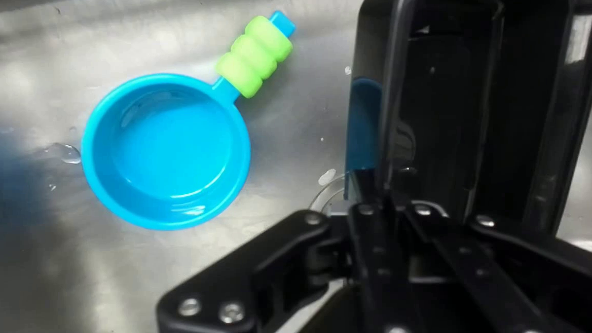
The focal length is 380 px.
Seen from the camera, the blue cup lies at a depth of 0.306 m.
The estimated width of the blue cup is 0.117 m.
